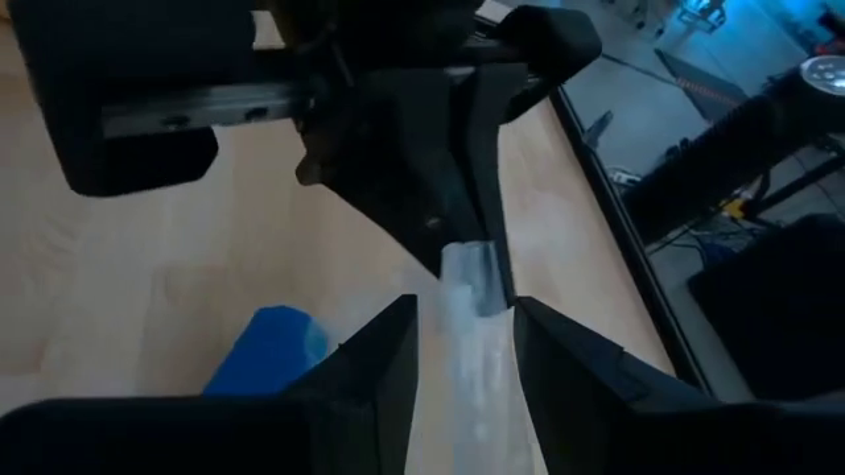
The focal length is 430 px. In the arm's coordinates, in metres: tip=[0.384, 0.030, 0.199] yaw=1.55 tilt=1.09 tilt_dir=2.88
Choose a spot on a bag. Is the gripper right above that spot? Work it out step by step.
Bag: pixel (465, 310)
Where the gripper would land: (303, 464)
Error right in the image ~ 0.009 m
Error up in the image ~ 0.011 m
Image right, in the arm's axes = (cos(yaw), sin(yaw)) = (cos(1.55), sin(1.55)) = (0.021, 1.000)
Image up, in the arm's axes = (-sin(yaw), cos(yaw)) = (-1.000, 0.021)
Move = error right * image right + error up * image up = 0.009 * (0.021, 1.000) + 0.011 * (-1.000, 0.021) = (-0.011, 0.009) m
Target = tip + move = (0.384, 0.030) + (-0.011, 0.009) = (0.373, 0.039) m
Length of the move = sqrt((-0.011)**2 + 0.009**2) = 0.014 m
Lined up (within 0.02 m)? 0.014 < 0.02, so yes
